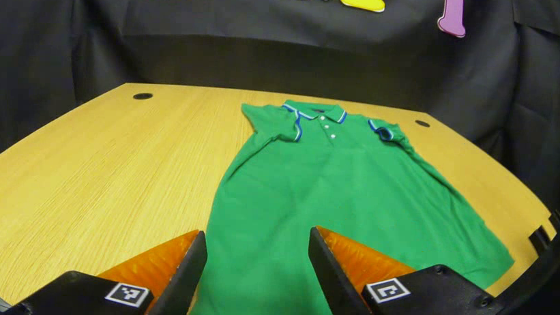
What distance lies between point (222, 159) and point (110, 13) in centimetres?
64.6

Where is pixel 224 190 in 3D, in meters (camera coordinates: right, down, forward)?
(-0.072, 0.051, 0.278)

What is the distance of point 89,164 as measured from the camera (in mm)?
246

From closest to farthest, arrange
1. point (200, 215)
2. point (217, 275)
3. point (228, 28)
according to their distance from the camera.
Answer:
point (217, 275) < point (200, 215) < point (228, 28)

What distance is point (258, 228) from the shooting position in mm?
245

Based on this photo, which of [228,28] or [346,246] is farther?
[228,28]

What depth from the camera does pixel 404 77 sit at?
1.868 ft

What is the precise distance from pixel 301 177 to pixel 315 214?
0.248 ft

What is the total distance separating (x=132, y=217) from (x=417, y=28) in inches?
33.12

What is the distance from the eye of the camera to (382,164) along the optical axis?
376 millimetres

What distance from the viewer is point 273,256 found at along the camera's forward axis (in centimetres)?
21.6

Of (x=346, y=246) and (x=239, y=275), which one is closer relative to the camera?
(x=346, y=246)

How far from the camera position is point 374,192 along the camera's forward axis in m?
0.314

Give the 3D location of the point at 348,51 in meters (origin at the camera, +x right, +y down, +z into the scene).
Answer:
(0.200, -0.329, 0.523)

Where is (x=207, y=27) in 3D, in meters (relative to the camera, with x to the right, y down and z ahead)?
(-0.193, -0.386, 0.459)

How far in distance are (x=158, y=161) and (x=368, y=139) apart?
0.414 metres

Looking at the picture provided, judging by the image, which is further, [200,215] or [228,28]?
[228,28]

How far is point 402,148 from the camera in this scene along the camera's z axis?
442 millimetres

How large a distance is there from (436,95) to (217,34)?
2.370 feet

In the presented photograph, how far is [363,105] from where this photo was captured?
619 mm

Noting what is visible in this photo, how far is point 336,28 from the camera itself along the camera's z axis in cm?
48.2

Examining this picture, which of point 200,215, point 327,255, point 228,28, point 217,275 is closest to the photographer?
point 327,255

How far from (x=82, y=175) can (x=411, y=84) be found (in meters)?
0.858
